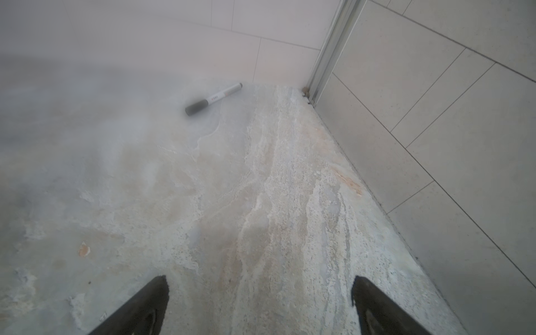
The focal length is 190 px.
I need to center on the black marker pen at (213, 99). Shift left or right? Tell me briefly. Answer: My answer: left.
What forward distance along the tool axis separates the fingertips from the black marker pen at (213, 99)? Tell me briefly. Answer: 0.307 metres along the approach axis.
